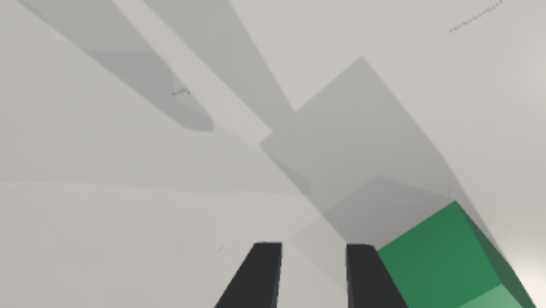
(1) checking depth order, point x=191, y=141 or the block @ x=469, y=305 nearer the camera?
Solution: the block @ x=469, y=305
(2) How much distance lies between point x=48, y=276 and the block @ x=469, y=305, point to point, in cm? No need to be exact.
Solution: 13 centimetres
(3) Can you tell me which is farther away, point x=467, y=37 or point x=48, y=276?
Solution: point x=48, y=276
(4) Guess how far point x=226, y=248 is from the lens. Use cm. No need to be exact.
Solution: 13 centimetres
(5) Guess how far point x=531, y=167 is from the lens. Use cm. No need to be exact.
Solution: 11 centimetres
